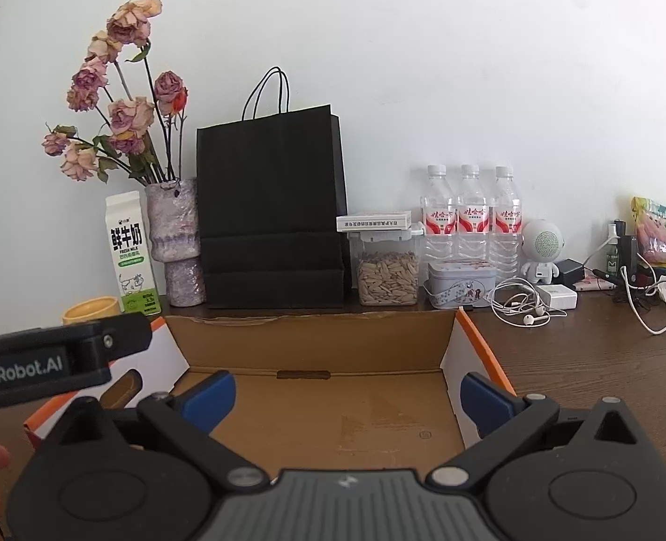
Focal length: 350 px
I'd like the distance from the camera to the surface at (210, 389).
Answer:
105 mm.
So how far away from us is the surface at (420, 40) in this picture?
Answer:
532 mm.
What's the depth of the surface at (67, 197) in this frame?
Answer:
730 mm.
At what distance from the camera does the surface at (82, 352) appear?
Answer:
97 mm.
